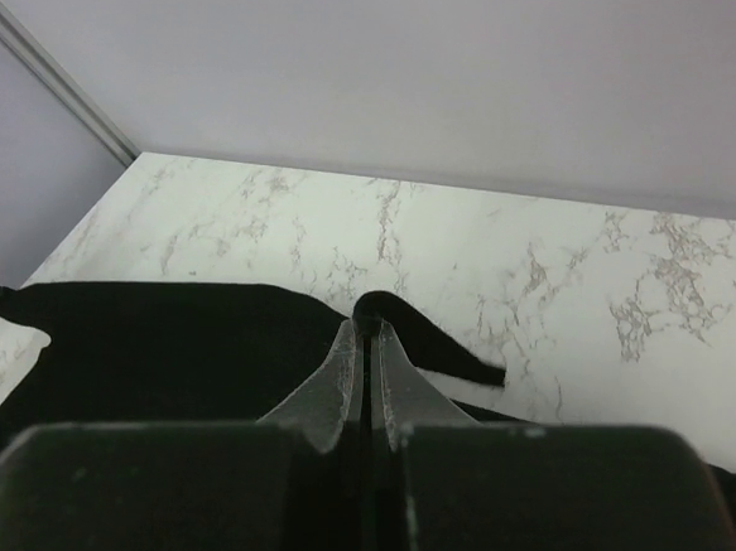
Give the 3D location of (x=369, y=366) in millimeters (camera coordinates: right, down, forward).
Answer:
(0, 20, 109)

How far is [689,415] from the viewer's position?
306mm

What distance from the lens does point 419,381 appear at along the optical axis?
3.88 inches

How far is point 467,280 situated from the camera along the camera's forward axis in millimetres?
424

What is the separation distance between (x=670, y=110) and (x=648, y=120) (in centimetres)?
1.6

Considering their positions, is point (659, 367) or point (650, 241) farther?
point (650, 241)

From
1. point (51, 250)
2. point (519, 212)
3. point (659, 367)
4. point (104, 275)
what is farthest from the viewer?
point (51, 250)

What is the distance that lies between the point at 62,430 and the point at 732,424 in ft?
1.20

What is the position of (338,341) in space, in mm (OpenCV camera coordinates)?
(-7, 17, 127)

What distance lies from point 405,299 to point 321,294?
0.09 m

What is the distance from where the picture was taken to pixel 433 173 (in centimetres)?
50.6

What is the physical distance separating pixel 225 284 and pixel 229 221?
125 millimetres

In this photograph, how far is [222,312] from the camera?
1.598ft

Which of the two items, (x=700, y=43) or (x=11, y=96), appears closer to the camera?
(x=700, y=43)

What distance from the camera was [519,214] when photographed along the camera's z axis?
1.459 ft

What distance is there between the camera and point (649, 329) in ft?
1.13

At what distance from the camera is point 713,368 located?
31.6 cm

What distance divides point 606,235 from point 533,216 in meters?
0.06

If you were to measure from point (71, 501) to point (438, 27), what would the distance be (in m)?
0.40

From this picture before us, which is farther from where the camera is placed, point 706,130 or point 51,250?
point 51,250

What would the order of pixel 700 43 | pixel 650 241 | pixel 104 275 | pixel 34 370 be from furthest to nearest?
1. pixel 104 275
2. pixel 34 370
3. pixel 650 241
4. pixel 700 43

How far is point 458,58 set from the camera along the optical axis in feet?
1.25

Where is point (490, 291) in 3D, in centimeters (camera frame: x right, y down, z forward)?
(10.2, 1.4, 41.0)
